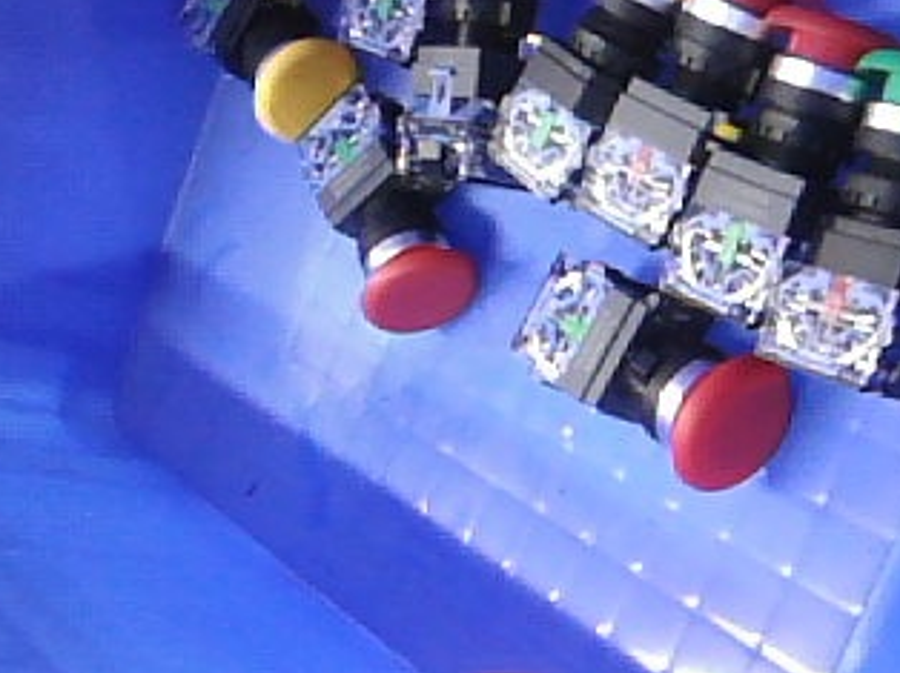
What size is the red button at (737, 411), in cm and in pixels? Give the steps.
Real span: about 3.7 cm
Edges: (699, 489), (763, 361)
Apparent span = sqrt((763 - 699)^2 + (489 - 361)^2) = 143 px
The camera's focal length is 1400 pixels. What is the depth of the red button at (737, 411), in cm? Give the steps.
Distance from the camera = focal length * real span / apparent span = 1400 * 3.7 / 143 = 36.2 cm
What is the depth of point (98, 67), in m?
0.517
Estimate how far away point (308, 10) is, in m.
0.497
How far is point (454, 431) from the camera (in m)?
0.445
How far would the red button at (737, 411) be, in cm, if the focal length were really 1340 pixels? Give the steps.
Distance from the camera = focal length * real span / apparent span = 1340 * 3.7 / 143 = 34.7 cm
